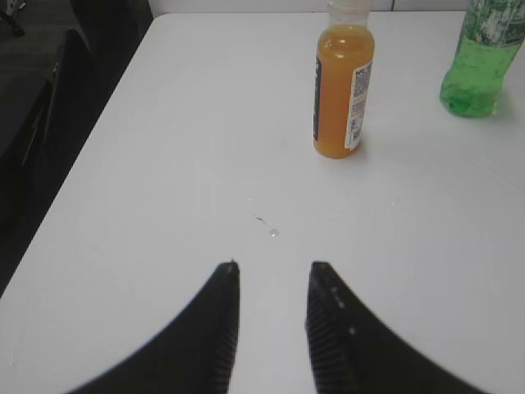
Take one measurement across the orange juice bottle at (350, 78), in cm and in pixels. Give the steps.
Actual span ≈ 4.8 cm
Endpoints: (316, 77), (369, 80)
Span in the image = √((369 − 316)² + (80 − 77)²) = 53 px
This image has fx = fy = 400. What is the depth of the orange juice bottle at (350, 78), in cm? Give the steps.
Depth = focal length × actual span ÷ span in the image = 400 × 4.8 ÷ 53 = 36.2 cm
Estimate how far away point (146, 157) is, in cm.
47.6
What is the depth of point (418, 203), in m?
0.407
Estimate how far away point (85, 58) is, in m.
0.741
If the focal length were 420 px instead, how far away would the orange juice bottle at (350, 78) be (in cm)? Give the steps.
Depth = focal length × actual span ÷ span in the image = 420 × 4.8 ÷ 53 = 38.0 cm
